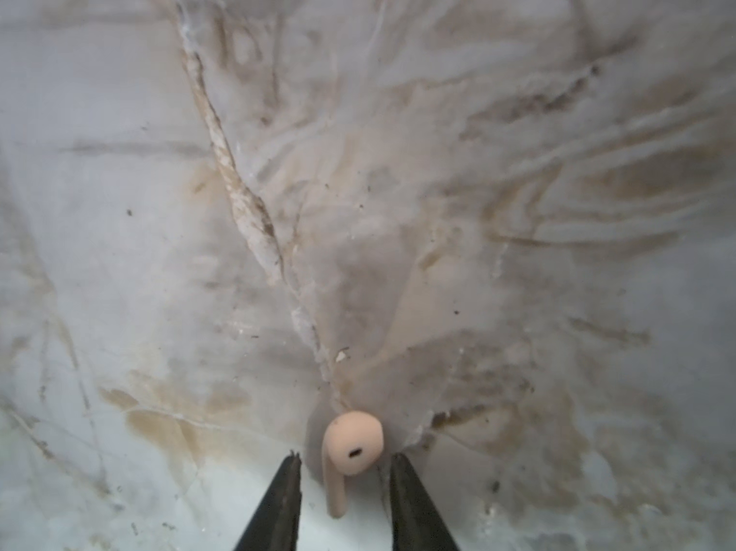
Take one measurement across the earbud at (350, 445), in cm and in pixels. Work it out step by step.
Real size: about 2.7 cm
Edge pixels: (325, 487), (370, 414)
Size in the image = sqrt((370 - 325)^2 + (487 - 414)^2) = 86 px
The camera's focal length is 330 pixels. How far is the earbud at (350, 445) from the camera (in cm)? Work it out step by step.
Distance = focal length * real size / size in the image = 330 * 2.7 / 86 = 10.4 cm
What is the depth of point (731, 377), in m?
0.078
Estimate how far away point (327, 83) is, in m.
0.090
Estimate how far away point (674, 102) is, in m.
0.075
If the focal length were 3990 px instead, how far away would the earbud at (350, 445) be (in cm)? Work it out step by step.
Distance = focal length * real size / size in the image = 3990 * 2.7 / 86 = 125.3 cm
